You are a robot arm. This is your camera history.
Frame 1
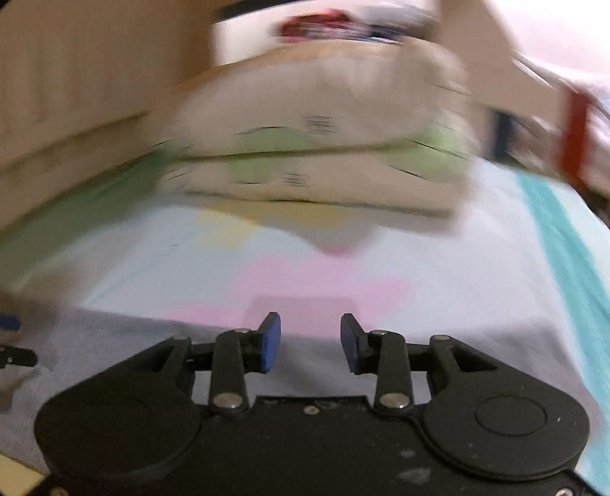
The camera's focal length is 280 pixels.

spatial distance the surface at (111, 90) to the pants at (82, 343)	33 in
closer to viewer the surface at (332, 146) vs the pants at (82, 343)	the pants at (82, 343)
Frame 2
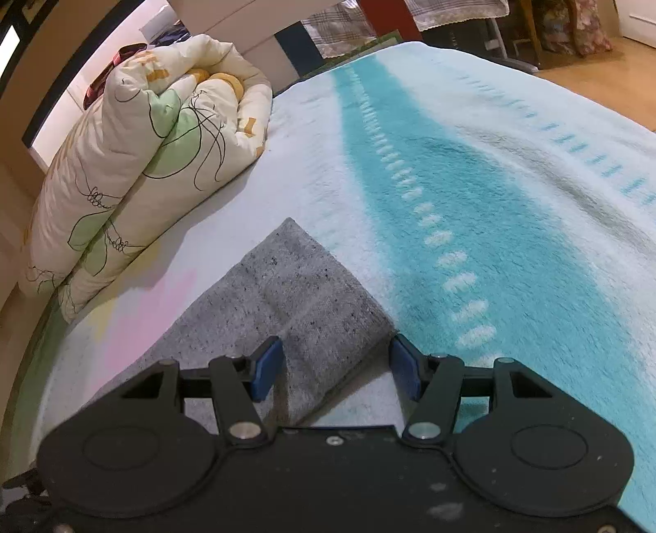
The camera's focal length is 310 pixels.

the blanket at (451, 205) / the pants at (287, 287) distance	4 in
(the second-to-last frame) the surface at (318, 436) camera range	2 in
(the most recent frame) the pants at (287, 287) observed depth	7 in
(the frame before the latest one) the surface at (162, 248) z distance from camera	15 in
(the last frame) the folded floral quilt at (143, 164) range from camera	13 in
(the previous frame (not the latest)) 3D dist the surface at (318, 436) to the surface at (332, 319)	8 in
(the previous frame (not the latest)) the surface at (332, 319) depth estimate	10 in
